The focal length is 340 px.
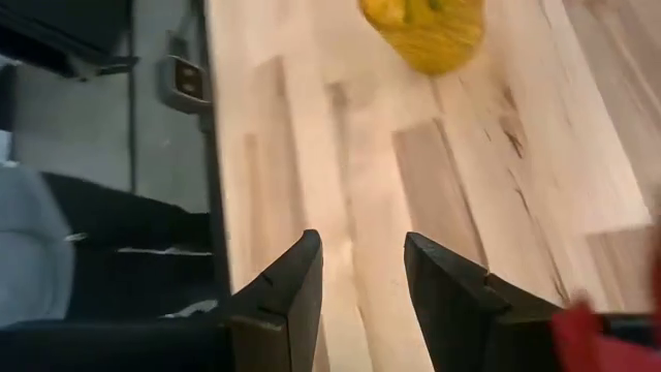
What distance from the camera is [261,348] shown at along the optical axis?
4.5 cm

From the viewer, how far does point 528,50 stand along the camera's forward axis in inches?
8.77

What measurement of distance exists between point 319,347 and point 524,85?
0.244 meters

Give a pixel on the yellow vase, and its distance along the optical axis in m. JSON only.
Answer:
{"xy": [423, 30], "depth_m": 0.204}

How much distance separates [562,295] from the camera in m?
0.194

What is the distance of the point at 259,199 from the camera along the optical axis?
12.45 inches

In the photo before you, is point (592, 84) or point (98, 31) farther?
point (98, 31)

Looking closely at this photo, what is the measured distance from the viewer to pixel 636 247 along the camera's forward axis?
181 mm

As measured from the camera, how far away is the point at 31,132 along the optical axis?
94.74 inches

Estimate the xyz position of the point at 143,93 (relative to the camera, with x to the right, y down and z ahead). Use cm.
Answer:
(-102.8, -49.8, 176.1)

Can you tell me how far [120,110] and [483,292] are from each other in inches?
87.02

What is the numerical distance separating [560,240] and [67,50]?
2572 mm

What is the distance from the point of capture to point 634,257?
18.1cm

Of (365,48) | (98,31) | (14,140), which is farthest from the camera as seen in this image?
(14,140)

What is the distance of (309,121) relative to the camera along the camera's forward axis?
0.992ft

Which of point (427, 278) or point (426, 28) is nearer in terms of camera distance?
point (427, 278)

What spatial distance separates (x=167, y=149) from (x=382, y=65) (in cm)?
155.8

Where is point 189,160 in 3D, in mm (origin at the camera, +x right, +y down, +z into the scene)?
(-658, -118, 1495)
